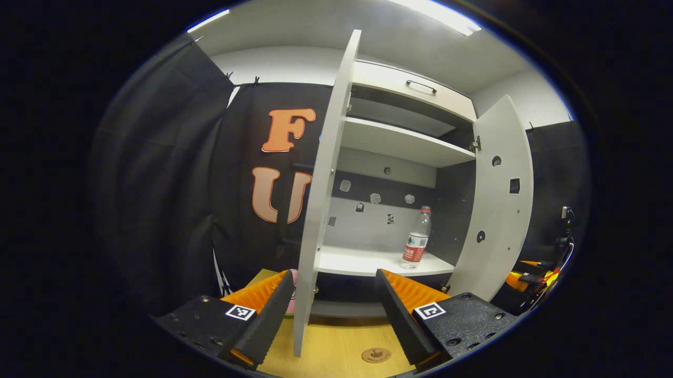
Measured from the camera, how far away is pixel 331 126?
155 millimetres

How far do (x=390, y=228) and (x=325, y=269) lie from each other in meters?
0.408

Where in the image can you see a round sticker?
[376, 355]

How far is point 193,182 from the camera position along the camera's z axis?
648 millimetres

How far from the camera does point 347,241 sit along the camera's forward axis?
69.0cm

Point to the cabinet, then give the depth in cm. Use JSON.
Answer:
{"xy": [404, 144], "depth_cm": 52.7}

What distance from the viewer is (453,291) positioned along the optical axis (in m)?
0.351

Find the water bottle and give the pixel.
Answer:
[417, 238]

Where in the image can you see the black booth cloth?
(157,173)

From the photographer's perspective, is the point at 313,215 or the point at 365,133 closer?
the point at 313,215

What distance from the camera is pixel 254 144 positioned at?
2.808 feet

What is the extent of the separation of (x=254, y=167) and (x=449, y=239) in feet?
3.341

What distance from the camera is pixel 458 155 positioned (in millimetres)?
466

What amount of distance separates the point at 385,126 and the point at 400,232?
1.682 ft

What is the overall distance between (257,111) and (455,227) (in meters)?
1.255

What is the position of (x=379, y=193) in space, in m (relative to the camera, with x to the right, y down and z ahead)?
(0.185, 0.011, 0.697)

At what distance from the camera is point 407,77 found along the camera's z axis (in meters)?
0.415

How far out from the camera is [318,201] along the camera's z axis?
0.503 ft

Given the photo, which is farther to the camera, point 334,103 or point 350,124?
point 350,124

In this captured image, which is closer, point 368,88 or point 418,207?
point 368,88

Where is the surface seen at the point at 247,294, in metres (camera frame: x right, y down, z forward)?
(-0.062, 0.083, 0.085)
